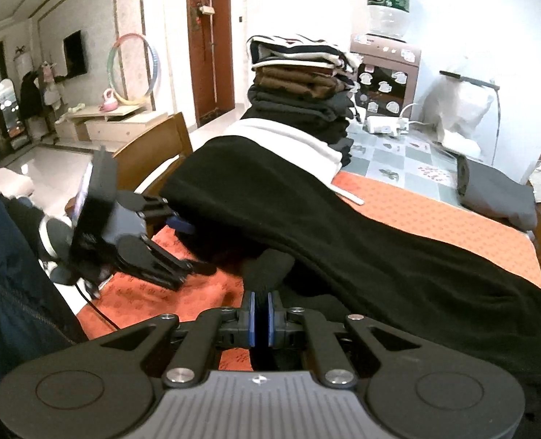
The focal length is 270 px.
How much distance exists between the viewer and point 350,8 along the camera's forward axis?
0.89 m

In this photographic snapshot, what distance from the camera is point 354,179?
60.6cm

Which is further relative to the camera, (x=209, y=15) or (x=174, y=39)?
(x=209, y=15)

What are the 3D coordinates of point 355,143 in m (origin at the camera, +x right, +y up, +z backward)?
(0.260, 0.236, -0.782)

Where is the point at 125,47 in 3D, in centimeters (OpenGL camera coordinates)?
(-157.8, 194.2, -224.5)

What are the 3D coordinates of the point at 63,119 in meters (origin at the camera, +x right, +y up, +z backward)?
(-2.938, 1.487, -2.831)

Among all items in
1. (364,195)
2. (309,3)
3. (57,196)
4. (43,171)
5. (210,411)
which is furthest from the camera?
(43,171)

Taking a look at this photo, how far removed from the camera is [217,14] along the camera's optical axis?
9.082 feet

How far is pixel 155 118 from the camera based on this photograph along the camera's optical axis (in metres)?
2.44

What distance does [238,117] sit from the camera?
3.28m

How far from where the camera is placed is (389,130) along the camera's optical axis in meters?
0.83

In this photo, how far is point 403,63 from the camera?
0.79 metres

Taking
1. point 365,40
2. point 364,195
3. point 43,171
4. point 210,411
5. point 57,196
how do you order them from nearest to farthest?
1. point 210,411
2. point 364,195
3. point 365,40
4. point 57,196
5. point 43,171

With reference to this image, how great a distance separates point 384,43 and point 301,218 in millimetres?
834

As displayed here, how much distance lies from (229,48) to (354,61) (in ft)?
10.72

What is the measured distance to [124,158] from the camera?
1.620ft

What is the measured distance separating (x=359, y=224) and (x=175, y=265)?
29.2 cm

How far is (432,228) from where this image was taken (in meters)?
0.48

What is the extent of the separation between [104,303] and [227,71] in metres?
3.67

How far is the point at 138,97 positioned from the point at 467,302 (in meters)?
3.27

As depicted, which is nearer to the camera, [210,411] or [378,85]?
[210,411]

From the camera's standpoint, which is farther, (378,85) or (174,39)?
(174,39)

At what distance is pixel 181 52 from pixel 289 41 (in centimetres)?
247.3
